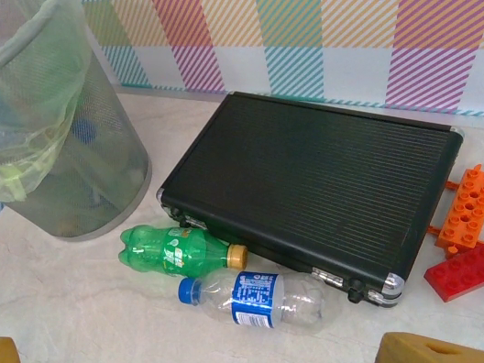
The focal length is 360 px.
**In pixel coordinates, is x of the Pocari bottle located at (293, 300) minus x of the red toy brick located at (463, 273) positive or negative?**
Negative

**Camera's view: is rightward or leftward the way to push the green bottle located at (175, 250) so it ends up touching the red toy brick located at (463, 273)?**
Rightward

